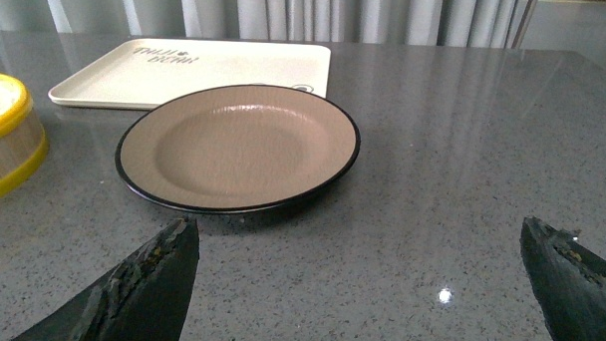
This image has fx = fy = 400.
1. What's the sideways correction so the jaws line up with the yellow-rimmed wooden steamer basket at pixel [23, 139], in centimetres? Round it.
30 centimetres to the left to line up with the yellow-rimmed wooden steamer basket at pixel [23, 139].
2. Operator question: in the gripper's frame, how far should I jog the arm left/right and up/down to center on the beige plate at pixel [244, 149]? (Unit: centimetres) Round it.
The sideways and vertical offset from the gripper's axis to the beige plate at pixel [244, 149] is 8 centimetres to the left and 14 centimetres down.
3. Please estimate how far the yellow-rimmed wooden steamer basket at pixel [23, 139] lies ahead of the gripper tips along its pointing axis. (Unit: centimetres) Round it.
Roughly 25 centimetres.
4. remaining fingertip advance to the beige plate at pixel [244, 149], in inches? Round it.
The beige plate at pixel [244, 149]: 10 inches.
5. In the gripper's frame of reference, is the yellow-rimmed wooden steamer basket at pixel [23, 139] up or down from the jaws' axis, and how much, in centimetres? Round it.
The gripper's vertical error to the yellow-rimmed wooden steamer basket at pixel [23, 139], expressed in its own frame, is 12 centimetres down.
